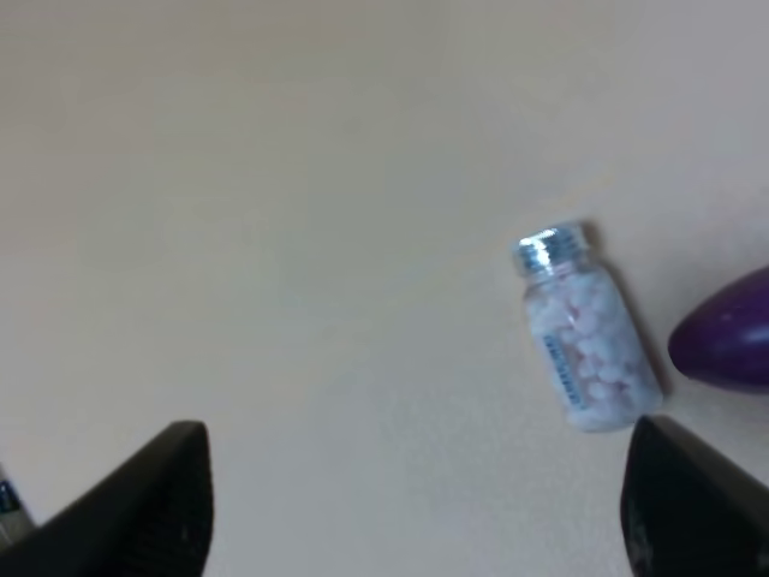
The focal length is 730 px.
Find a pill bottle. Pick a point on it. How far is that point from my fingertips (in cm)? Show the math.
Where the fingertips would meet: at (411, 470), depth ≈ 12.4 cm
Pill bottle: at (579, 328), depth ≈ 29.0 cm
Forward = object depth − fingertip depth = 29.0 − 12.4 = 16.6 cm
Right of the fingertips ≈ 7.1 cm
Down from the fingertips ≈ -1.6 cm
Total distance = √(forward² + right² + down²) = √(16.6² + 7.1² + (-1.6)²) = 18.1 cm
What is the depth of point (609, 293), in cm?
29.2
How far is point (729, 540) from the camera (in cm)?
8.6
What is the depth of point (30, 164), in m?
0.370
